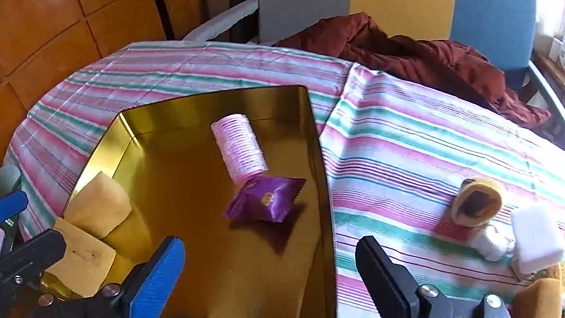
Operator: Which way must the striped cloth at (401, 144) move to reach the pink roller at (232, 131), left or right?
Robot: left
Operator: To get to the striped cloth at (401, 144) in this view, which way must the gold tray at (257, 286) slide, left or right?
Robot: right
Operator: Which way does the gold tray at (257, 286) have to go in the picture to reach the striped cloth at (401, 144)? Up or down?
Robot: up
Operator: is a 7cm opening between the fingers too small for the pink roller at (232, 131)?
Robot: no
